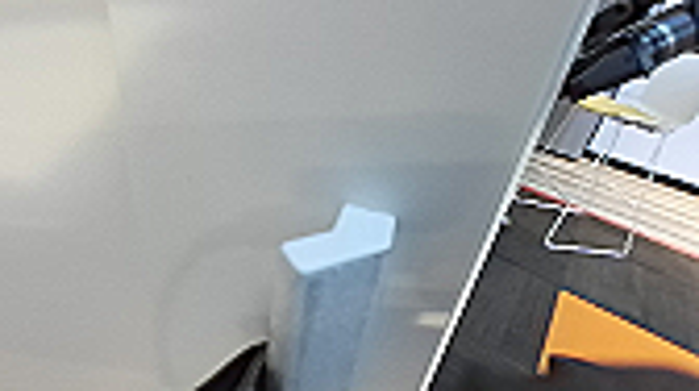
Prompt: Please tell me the depth of the surface at (617, 289) as seen from the camera. In m, please.
Response: Roughly 1.92 m.

Prompt: How far into the scene is the surface at (580, 264), counting from the camera, in m?
Response: Roughly 2.05 m from the viewpoint.

Prompt: How far away from the viewer does the surface at (667, 268) sit, in m?
Response: 2.18 m, roughly.

Prompt: Note to self: check how much farther the surface at (622, 147) is from the camera than the surface at (688, 301). In m, please.
Response: Something like 1.34 m.

Prompt: what's the real distance the surface at (617, 289) to the surface at (646, 268)
In m, please.
Response: Estimated: 0.40 m.

